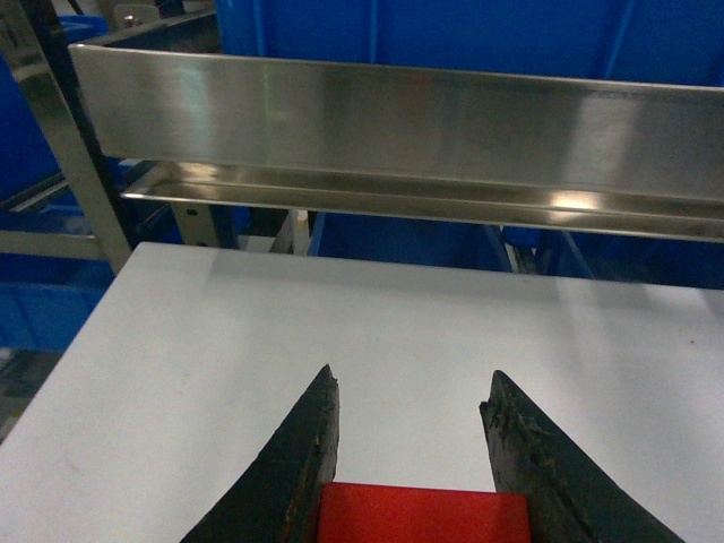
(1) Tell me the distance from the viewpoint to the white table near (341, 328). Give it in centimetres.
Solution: 36.0 centimeters
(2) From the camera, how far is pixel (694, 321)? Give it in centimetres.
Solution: 37.6 centimeters
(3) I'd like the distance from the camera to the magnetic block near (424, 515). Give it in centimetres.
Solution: 6.8 centimeters
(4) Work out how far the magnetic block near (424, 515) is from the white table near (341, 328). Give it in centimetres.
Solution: 29.4 centimeters
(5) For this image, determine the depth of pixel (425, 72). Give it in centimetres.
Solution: 25.6 centimeters
